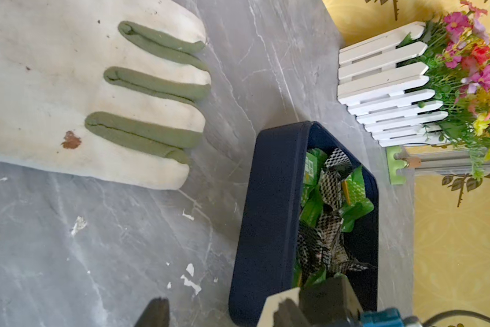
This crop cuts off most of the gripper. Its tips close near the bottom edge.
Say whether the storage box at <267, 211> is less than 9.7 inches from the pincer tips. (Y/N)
Y
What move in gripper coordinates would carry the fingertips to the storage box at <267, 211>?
1.8 inches right, 3.2 inches down and 6.0 inches forward
